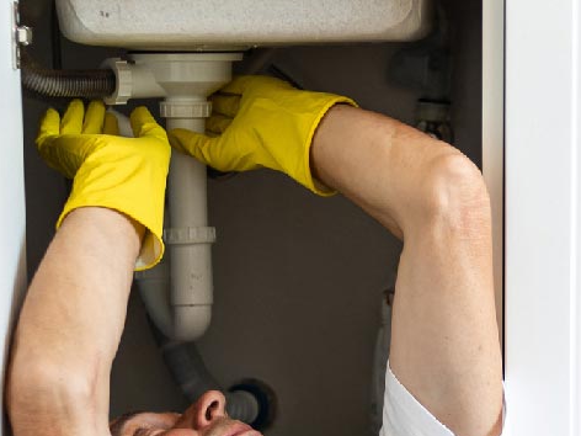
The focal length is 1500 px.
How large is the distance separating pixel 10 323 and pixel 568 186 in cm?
53

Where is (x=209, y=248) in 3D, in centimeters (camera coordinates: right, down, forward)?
(-10, 4, 182)

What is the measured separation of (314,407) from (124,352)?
263 millimetres

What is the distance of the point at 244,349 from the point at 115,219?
629mm

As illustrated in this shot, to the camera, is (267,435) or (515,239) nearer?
(515,239)

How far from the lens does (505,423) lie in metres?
1.43

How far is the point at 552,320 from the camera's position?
144 cm

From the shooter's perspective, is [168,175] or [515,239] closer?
[515,239]

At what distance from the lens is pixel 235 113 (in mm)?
1704

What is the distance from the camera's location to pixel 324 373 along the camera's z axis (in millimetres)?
2017

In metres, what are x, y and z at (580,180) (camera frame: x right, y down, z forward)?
(0.28, -0.04, 1.42)

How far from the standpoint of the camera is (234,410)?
1.99 metres

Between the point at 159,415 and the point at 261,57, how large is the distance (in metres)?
0.50

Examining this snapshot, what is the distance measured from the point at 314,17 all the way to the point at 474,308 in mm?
337

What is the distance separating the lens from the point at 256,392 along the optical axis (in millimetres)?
1999

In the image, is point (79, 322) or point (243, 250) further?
point (243, 250)

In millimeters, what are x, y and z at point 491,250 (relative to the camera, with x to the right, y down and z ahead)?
(194, 31, 1430)

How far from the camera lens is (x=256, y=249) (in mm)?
2008

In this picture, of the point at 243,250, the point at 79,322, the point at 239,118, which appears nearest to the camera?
the point at 79,322

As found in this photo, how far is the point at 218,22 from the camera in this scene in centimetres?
152

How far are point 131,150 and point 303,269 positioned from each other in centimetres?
56

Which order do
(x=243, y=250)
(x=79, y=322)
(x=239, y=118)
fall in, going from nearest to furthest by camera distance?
(x=79, y=322) → (x=239, y=118) → (x=243, y=250)

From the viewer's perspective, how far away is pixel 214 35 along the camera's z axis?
1.54 meters
